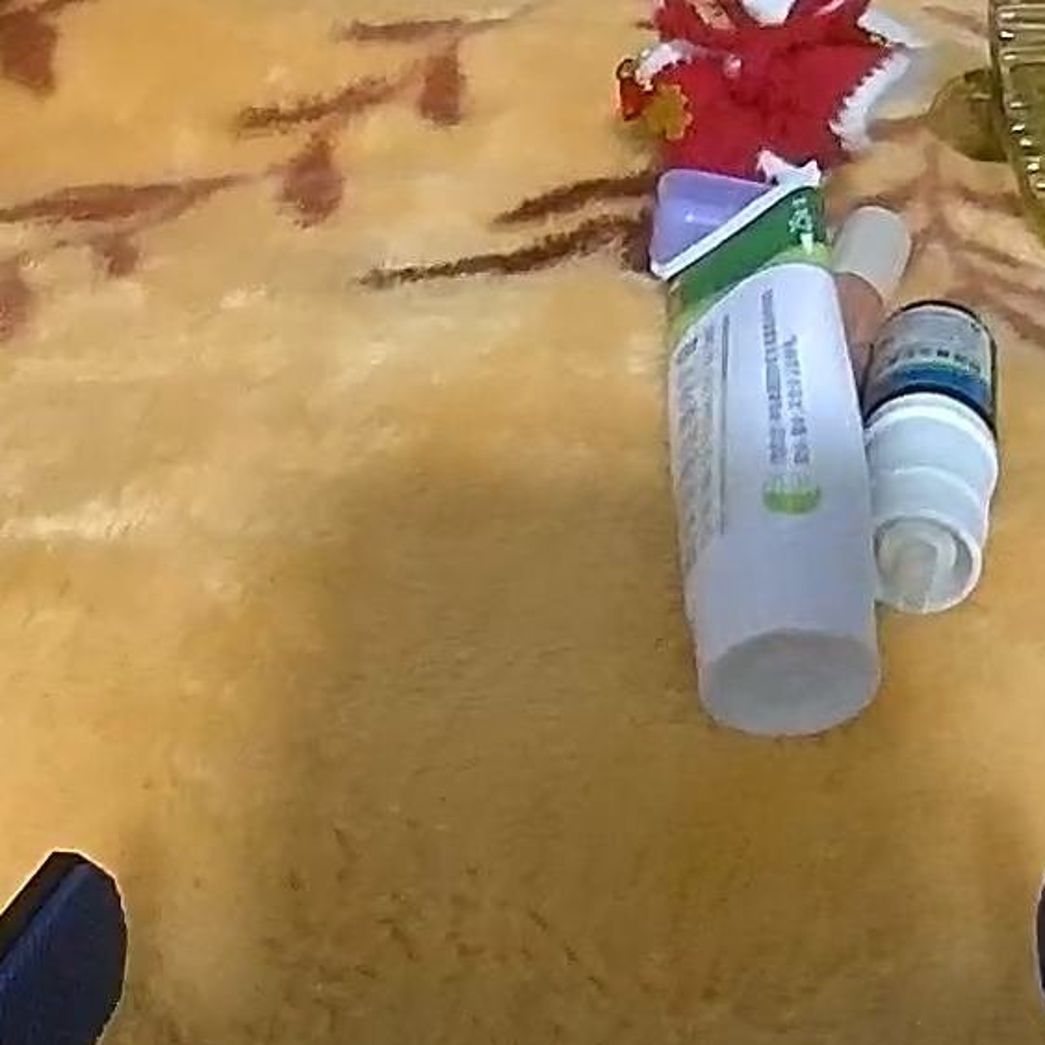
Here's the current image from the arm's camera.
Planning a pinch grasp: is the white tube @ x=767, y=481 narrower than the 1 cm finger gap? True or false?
false

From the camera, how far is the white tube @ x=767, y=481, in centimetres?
It's 14.7 cm away.

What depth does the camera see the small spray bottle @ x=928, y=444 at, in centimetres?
Roughly 16.2 cm.

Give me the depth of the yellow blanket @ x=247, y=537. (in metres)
About 0.154 m.

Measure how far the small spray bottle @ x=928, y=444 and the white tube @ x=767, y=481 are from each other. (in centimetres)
Straight line: 3.2 cm.

